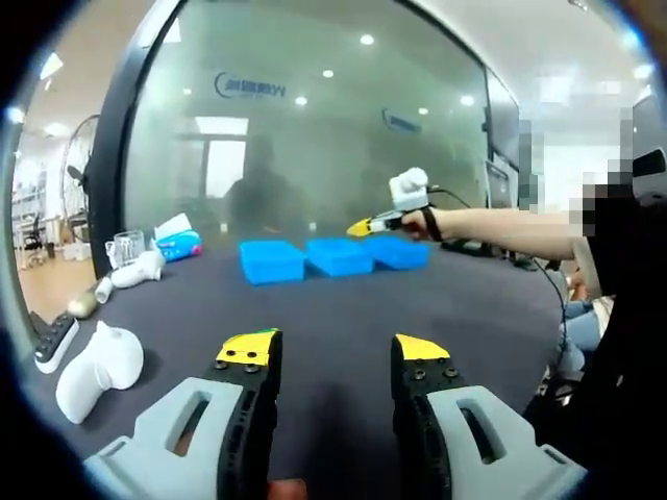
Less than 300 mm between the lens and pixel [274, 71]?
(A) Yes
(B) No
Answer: B
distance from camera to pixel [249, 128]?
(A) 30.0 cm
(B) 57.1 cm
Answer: B
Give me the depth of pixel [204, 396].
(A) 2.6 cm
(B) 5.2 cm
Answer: B
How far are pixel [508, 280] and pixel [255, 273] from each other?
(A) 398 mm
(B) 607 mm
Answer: B
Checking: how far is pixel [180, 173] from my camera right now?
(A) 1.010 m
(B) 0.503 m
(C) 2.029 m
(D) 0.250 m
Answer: B
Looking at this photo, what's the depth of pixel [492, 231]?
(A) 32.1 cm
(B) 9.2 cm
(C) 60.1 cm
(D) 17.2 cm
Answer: A
